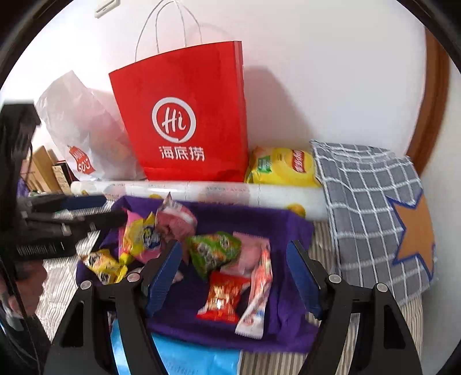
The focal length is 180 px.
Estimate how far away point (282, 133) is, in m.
0.37
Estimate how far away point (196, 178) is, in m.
0.34
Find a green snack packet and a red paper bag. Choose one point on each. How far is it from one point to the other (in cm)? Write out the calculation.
Green snack packet: pixel (210, 251), depth ~ 21.6 cm
Red paper bag: pixel (181, 100), depth ~ 23.1 cm
Gap in the image plane ~ 21.9 cm
Depth gap = 23.1 - 21.6 = 1.5 cm
Total distance = sqrt(gap in the image plane**2 + depth gap**2) = sqrt(21.9**2 + 1.5**2) = 22.0 cm
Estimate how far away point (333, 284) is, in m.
0.07
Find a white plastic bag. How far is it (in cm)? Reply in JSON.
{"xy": [95, 146], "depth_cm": 28.2}
